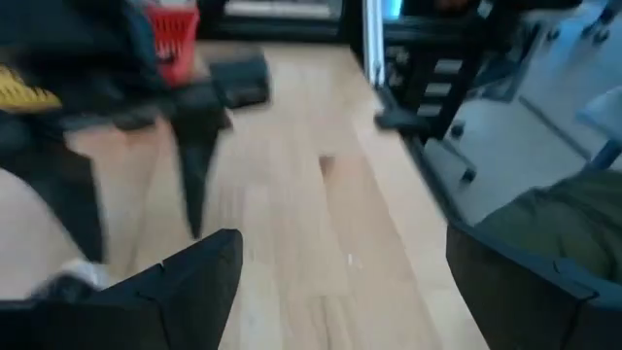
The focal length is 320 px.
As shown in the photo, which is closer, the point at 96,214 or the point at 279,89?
the point at 96,214

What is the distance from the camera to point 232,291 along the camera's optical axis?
0.10 metres

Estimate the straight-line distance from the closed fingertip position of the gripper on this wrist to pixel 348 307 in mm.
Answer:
111

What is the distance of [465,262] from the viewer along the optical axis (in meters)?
0.09

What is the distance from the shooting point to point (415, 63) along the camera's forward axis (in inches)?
20.64

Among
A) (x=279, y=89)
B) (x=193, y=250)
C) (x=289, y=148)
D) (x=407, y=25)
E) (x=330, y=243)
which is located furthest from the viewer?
(x=407, y=25)

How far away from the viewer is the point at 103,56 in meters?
0.15

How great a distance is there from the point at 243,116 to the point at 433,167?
202mm

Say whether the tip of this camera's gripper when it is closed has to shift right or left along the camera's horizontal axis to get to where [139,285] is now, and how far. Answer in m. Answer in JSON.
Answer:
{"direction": "left", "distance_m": 0.046}

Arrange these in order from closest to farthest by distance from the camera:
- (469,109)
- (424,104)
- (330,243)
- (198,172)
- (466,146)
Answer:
(198,172)
(330,243)
(424,104)
(466,146)
(469,109)

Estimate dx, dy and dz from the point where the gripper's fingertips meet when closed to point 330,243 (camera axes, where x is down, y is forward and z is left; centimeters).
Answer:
(2.9, 12.3, -0.3)

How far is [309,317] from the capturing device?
7.59 inches

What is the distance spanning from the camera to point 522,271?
7.2 centimetres

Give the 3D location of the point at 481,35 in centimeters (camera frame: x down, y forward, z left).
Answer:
(-23.7, 51.5, -27.7)

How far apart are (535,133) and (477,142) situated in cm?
42.3

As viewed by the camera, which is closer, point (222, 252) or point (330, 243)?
point (222, 252)

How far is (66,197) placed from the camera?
0.558 feet

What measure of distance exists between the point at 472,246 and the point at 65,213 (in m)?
0.20

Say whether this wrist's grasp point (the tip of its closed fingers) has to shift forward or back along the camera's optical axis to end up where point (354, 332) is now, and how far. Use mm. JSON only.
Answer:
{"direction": "forward", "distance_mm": 80}

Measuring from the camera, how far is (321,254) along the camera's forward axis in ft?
0.74

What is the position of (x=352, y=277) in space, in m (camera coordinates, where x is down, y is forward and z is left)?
(0.068, 0.215, -0.026)

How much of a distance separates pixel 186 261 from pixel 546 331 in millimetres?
82

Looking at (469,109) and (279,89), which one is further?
(469,109)

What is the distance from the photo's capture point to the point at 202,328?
7.7cm

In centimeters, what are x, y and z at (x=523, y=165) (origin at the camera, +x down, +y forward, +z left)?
(-6.7, 160.6, -108.0)

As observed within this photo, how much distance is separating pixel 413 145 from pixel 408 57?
26.2 cm

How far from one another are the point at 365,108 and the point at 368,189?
133 millimetres
